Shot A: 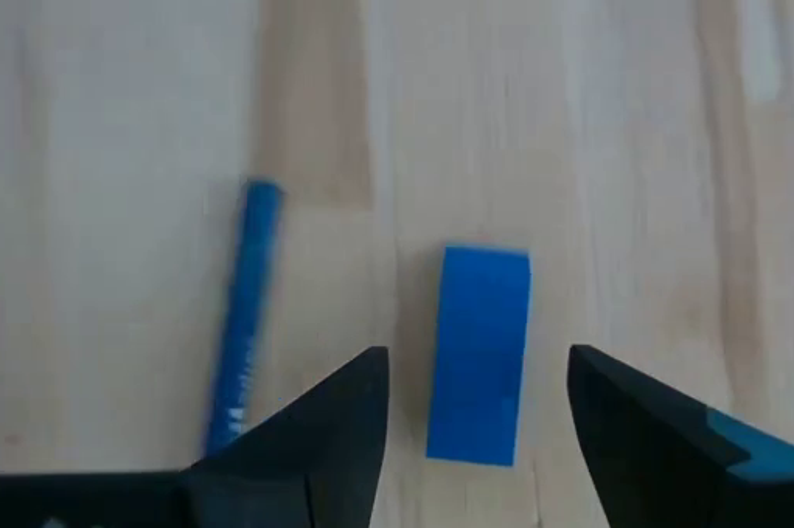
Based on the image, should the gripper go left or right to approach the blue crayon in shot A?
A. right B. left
B
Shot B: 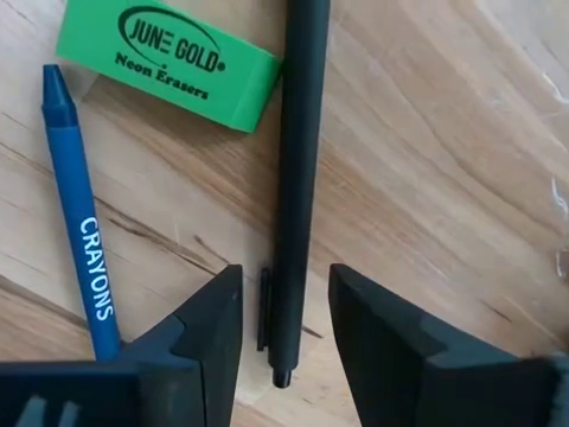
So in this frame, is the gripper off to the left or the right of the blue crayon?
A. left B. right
B
